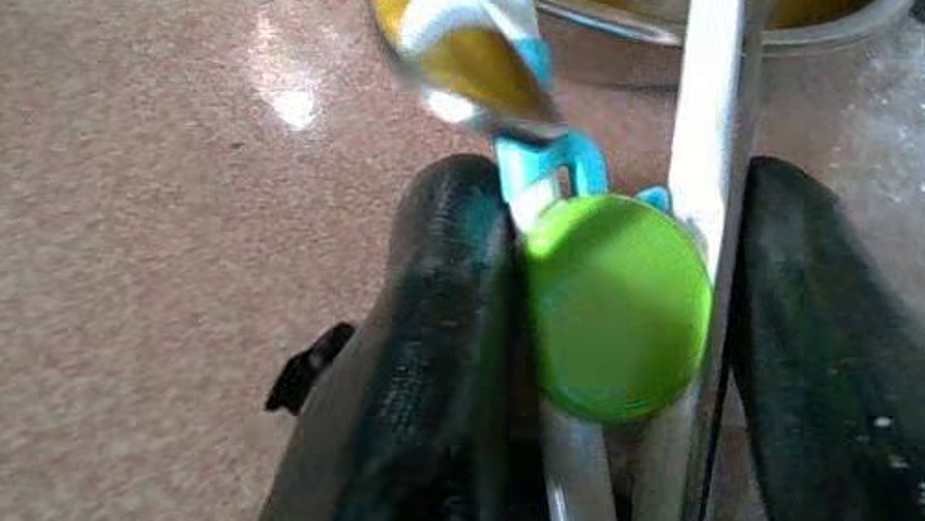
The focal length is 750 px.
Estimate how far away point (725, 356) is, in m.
0.083
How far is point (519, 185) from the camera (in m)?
0.087
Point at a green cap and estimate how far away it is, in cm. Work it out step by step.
Location: (613, 308)
Opposite edges: (612, 194), (627, 422)
Size in the image = sqrt((627 - 612)^2 + (422 - 194)^2) = 228 px
True size: about 2.4 cm
Distance from the camera = focal length * true size / size in the image = 750 * 2.4 / 228 = 7.9 cm
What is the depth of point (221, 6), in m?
0.130
